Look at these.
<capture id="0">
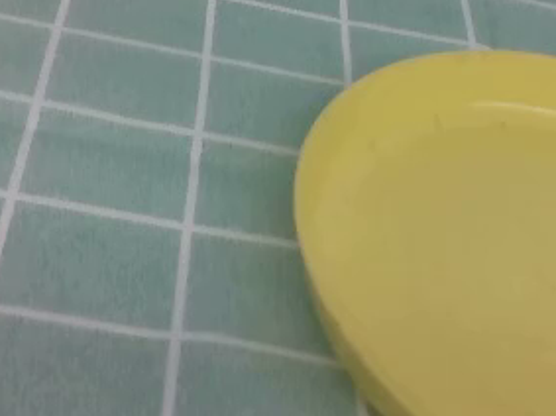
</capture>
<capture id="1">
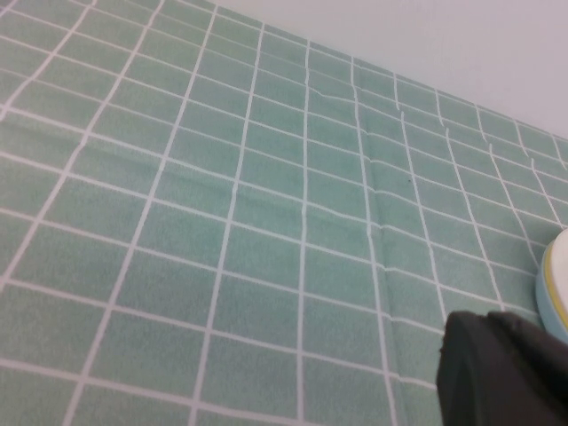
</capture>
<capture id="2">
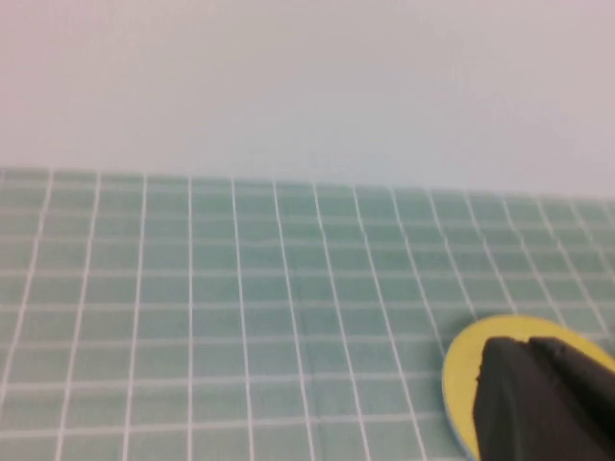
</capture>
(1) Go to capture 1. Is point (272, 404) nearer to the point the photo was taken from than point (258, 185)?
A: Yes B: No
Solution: A
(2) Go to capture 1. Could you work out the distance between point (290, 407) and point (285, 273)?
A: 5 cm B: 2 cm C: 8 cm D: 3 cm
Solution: C
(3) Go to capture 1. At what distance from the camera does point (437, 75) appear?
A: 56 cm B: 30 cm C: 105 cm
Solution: A
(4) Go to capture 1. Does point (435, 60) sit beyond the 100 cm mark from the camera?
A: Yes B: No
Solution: B
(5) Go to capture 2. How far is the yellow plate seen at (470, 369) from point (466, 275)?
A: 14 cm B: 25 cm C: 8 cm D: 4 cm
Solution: A
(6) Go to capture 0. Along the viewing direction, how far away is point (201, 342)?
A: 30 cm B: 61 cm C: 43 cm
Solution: A
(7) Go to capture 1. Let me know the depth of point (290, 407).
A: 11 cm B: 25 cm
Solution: B
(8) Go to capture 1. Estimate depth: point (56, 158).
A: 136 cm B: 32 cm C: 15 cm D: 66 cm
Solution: B
